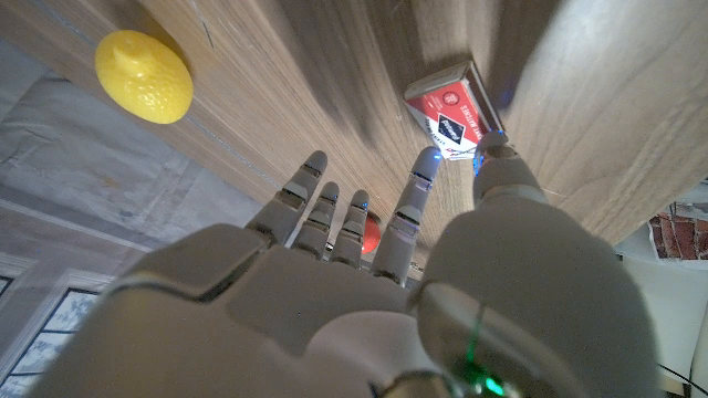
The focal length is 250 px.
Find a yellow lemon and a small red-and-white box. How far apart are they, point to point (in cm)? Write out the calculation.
Yellow lemon: pixel (141, 71), depth ≈ 17.7 cm
Small red-and-white box: pixel (446, 98), depth ≈ 12.5 cm
Offset across the image ≈ 20.5 cm
Depth offset = 17.7 - 12.5 = 5.2 cm
Straight-line distance = √(offset across the image² + depth offset²) = √(20.5² + 5.2²) = 21.1 cm
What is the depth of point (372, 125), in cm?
18.9
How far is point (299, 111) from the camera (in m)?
0.21
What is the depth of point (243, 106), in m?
0.24
